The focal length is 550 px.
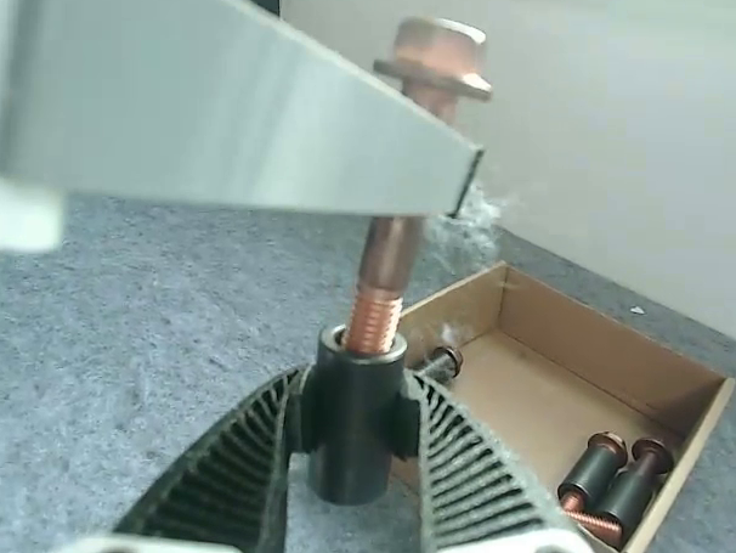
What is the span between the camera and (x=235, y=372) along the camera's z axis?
323 mm

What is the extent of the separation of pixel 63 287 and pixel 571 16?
1.445 ft

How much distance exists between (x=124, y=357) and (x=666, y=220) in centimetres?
41.0

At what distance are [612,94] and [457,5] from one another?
0.18 m

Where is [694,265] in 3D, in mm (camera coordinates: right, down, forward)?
(262, -9, 432)

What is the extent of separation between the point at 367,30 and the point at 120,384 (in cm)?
47.3

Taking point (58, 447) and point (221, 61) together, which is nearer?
point (221, 61)

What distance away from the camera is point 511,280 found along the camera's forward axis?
0.37 meters

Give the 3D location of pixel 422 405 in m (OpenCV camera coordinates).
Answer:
(0.011, 0.026, 0.109)

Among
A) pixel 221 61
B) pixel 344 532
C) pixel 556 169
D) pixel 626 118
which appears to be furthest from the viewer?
pixel 556 169

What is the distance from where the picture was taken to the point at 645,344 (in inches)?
12.49

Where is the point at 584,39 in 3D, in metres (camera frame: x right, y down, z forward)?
(0.179, -0.196, 0.447)

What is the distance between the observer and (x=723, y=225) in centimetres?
40.9

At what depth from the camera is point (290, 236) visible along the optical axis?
48.3cm

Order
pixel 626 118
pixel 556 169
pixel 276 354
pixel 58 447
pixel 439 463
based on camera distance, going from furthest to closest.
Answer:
pixel 556 169 > pixel 626 118 > pixel 276 354 > pixel 58 447 > pixel 439 463

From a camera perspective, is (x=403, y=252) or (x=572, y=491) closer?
(x=403, y=252)

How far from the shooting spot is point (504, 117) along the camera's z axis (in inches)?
20.40

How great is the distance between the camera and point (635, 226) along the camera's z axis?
1.500 feet

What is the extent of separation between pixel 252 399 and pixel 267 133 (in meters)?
0.06

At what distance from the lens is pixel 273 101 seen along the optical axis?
0.215ft

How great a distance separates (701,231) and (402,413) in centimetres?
40.4

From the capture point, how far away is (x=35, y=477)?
25.0 cm
